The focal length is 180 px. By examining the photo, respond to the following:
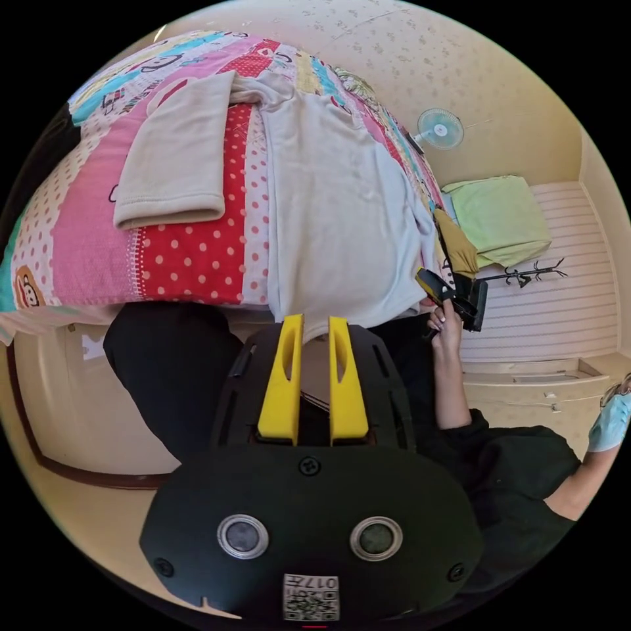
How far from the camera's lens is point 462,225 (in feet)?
4.79

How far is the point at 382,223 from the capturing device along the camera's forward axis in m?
0.32

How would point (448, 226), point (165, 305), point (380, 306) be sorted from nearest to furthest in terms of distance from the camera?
point (165, 305) < point (380, 306) < point (448, 226)

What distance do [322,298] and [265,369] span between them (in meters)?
0.17

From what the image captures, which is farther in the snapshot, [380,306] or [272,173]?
[380,306]

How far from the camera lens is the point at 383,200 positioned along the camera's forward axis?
0.34 meters

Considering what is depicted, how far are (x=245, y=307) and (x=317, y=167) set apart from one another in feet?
0.78

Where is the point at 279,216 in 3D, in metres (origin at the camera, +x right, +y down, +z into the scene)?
(-0.043, -0.118, 0.185)

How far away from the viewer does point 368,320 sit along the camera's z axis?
300 mm

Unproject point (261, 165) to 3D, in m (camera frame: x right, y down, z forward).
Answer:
(-0.070, -0.196, 0.176)

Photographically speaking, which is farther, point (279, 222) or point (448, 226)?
point (448, 226)

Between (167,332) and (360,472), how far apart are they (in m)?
0.18

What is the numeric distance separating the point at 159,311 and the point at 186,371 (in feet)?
0.21

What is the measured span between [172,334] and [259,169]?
210mm

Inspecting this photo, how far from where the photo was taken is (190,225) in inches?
5.27

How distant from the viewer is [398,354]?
1.652 ft

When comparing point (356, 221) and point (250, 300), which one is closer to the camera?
point (250, 300)

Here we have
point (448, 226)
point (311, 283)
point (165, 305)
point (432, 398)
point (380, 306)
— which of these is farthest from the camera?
point (448, 226)

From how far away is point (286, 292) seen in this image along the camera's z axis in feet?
0.64

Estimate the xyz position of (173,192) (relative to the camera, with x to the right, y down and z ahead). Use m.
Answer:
(-0.123, -0.111, 0.104)

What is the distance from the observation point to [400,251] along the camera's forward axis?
1.133 ft

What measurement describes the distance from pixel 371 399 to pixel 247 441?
0.05m

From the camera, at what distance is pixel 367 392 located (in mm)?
75
